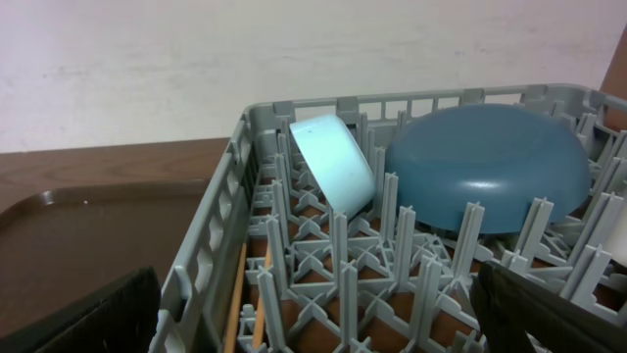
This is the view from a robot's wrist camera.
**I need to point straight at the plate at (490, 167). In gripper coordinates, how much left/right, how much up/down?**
right: 0.156 meters, then down: 0.037 meters

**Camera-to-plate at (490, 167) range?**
0.276 meters

